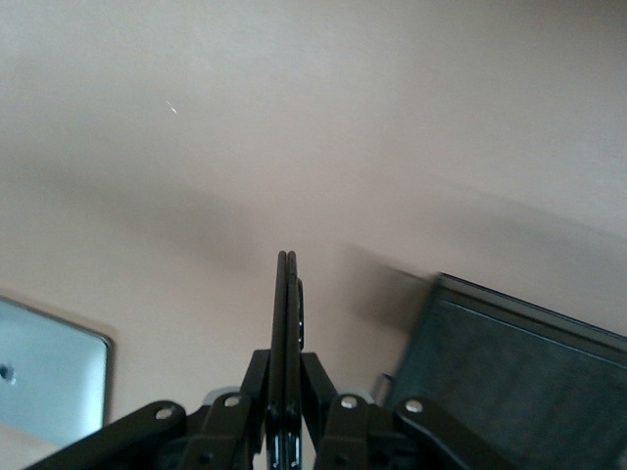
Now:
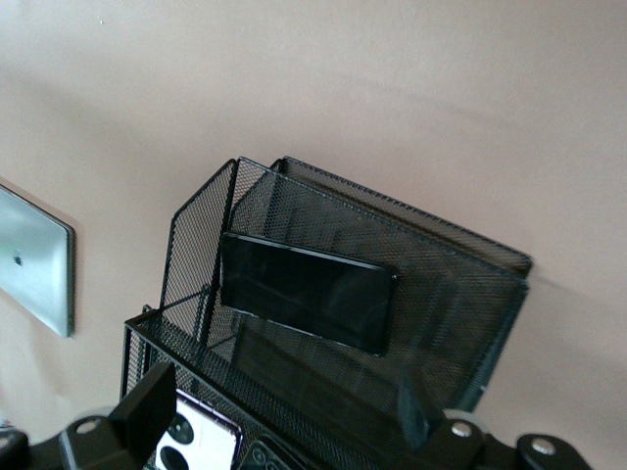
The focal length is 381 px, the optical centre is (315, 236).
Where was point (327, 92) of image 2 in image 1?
[497, 217]
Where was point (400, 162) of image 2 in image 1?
[569, 282]
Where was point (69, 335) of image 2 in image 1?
hidden
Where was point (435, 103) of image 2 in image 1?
[610, 235]
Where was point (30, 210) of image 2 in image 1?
[37, 319]
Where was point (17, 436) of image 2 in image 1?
on the gripper
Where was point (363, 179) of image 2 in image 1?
[530, 295]
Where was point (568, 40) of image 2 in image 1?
out of view
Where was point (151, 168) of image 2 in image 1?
[250, 276]
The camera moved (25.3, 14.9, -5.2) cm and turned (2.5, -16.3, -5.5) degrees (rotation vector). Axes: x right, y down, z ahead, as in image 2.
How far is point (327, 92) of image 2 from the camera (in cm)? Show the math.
Match in image 1: (497, 217)
Lens distortion: small
With the camera's turn undone = (497, 217) rotated by (-2.5, 16.3, 5.5) degrees = (656, 259)
Disparity in x = 656 - 327 = 329 px
Pixels from centre = 656 - 315 = 341 px
Depth = (focal length · move right - pixels from centre · move ahead) / disparity = (381 · 25.3 - 341 · (-5.2)) / 329 = (9639.3 - (-1773.2)) / 329 = 11412.5 / 329 = 34.7 cm
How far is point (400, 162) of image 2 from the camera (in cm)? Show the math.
Match in image 1: (569, 282)
Lens distortion: small
With the camera's turn undone = (569, 282) rotated by (-2.5, 16.3, 5.5) degrees = (763, 353)
Disparity in x = 763 - 400 = 363 px
Pixels from centre = 763 - 315 = 448 px
Depth = (focal length · move right - pixels from centre · move ahead) / disparity = (381 · 25.3 - 448 · (-5.2)) / 363 = (9639.3 - (-2329.6)) / 363 = 11968.9 / 363 = 33.0 cm
